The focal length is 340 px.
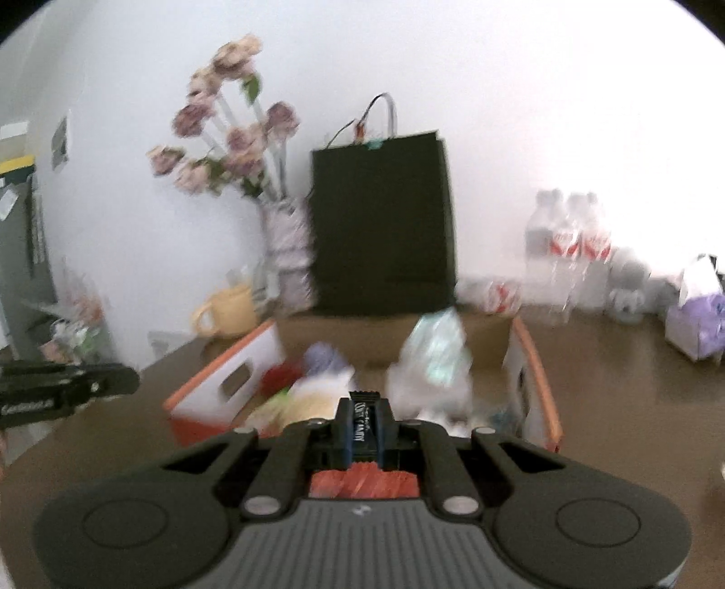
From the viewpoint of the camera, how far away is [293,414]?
0.840 ft

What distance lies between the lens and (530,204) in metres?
0.555

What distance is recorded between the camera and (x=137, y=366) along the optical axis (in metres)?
1.447

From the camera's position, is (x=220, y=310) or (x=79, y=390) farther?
(x=220, y=310)

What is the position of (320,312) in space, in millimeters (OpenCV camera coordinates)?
(-89, -30, 694)

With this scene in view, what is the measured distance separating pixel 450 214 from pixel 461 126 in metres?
0.187

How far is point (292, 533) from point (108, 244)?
1.682 m

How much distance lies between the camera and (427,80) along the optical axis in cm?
52.6

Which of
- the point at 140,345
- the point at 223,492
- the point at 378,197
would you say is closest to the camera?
the point at 223,492

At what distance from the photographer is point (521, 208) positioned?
56.6 centimetres

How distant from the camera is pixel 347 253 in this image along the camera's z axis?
0.618 metres

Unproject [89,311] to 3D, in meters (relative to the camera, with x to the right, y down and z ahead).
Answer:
(-1.502, -0.086, 1.394)

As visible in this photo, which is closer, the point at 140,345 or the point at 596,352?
the point at 596,352

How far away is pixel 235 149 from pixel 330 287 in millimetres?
325

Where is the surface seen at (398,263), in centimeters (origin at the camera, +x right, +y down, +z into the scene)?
(6.3, -11.2, 58.6)

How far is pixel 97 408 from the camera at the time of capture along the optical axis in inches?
16.19

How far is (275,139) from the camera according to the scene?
53.6 cm

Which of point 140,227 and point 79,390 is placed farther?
point 140,227

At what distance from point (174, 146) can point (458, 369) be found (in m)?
1.057

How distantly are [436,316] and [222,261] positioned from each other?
31.28 inches

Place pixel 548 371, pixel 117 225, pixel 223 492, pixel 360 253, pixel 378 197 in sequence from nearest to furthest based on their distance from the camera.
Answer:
pixel 223 492 → pixel 548 371 → pixel 378 197 → pixel 360 253 → pixel 117 225

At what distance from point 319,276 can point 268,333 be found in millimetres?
229

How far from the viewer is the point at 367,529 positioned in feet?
0.161
